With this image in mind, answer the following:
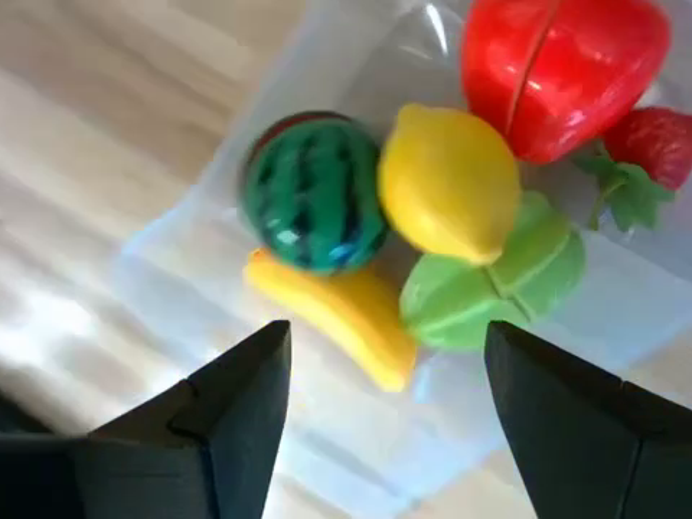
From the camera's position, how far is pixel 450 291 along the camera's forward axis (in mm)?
172

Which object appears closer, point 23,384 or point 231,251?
point 231,251

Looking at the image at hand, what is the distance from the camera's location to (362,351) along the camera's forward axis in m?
0.204

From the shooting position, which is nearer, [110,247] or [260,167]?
[260,167]

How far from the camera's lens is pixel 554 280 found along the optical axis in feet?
0.526

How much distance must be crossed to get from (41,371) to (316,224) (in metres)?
0.303

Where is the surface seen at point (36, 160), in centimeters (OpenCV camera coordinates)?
(-18.8, -6.0, 28.5)

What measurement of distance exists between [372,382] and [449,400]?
0.134 ft

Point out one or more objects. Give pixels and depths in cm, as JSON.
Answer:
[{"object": "red pepper", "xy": [557, 69], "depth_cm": 12.6}]

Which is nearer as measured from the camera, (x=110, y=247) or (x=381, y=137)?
(x=381, y=137)

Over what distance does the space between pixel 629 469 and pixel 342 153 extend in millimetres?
126

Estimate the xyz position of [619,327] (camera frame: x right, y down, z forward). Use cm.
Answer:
(11.8, 3.0, 19.8)

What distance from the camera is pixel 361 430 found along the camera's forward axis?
26.3 centimetres

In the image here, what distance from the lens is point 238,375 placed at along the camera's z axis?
7.6 cm

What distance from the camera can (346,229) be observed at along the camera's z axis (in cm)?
16.1

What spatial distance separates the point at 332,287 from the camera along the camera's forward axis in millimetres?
204

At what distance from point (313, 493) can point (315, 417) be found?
0.191ft

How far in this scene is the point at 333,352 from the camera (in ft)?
0.830
